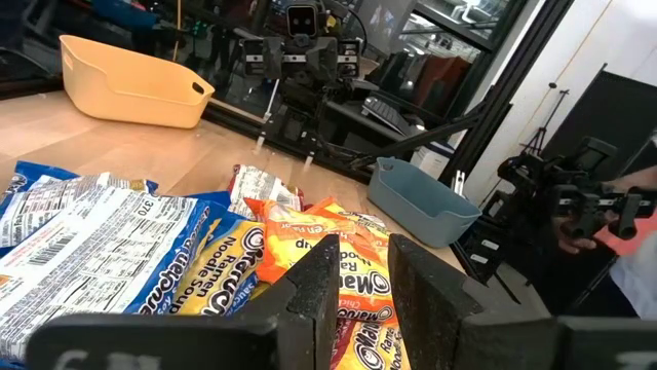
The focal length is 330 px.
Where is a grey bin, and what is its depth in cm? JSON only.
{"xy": [414, 186], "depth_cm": 72.4}
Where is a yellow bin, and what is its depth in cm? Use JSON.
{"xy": [149, 80], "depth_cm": 61.2}
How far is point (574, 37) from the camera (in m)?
2.721
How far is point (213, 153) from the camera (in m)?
0.550
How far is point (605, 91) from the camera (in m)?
2.553
